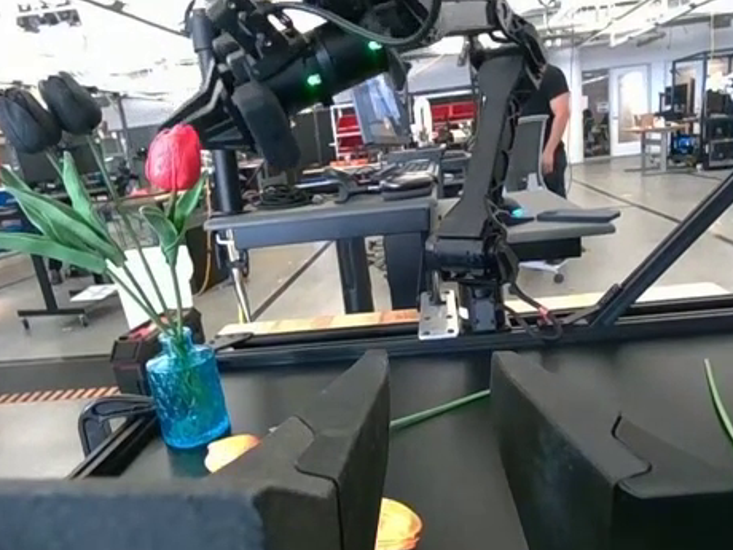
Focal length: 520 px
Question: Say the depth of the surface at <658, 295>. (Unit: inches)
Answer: 26.3 inches.

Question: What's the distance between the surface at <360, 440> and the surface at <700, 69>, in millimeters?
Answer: 5386 millimeters.

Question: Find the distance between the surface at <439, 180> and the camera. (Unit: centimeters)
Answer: 111.8 centimeters.

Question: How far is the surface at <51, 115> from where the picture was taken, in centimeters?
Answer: 39.8 centimeters.

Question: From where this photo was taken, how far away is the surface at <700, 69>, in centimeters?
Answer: 426.2 centimeters.

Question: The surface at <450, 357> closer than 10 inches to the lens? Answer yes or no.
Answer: No.

